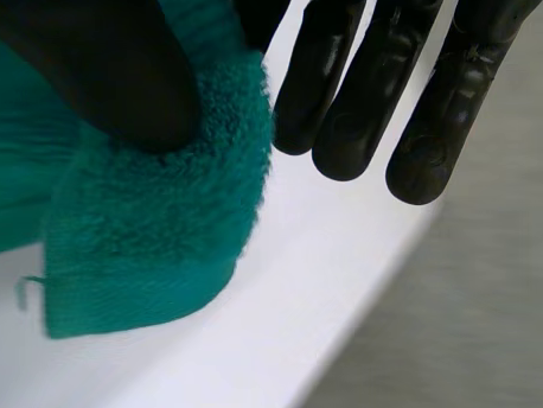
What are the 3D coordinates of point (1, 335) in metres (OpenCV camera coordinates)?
(-0.120, 0.058, 0.208)

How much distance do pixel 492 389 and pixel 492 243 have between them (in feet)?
0.91

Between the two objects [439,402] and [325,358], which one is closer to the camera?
[325,358]

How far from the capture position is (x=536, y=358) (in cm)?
70.8

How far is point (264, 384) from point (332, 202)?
169 millimetres

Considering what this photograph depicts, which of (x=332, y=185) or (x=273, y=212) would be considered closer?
(x=273, y=212)

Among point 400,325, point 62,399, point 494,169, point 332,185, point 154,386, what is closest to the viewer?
point 62,399

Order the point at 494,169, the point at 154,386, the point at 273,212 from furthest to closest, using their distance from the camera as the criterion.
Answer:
the point at 494,169, the point at 273,212, the point at 154,386

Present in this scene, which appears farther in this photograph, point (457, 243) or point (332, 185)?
point (457, 243)

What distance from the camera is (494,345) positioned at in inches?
29.17

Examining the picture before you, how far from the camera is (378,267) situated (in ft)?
1.66

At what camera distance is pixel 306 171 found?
39.7 cm

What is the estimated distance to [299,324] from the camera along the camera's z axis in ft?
1.27

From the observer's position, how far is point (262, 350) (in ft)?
1.15

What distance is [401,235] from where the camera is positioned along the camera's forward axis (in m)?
0.56

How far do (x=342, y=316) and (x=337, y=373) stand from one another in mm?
613

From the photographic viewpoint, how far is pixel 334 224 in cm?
43.4

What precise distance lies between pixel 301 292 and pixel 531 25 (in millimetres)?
422

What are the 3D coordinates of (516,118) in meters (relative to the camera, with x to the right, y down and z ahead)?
(0.311, -0.109, 0.585)

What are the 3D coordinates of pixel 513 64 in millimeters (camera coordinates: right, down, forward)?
(297, -170, 561)

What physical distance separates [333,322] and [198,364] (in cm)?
16.6

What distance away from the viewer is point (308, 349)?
0.40 metres

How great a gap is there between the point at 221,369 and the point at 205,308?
0.04 m
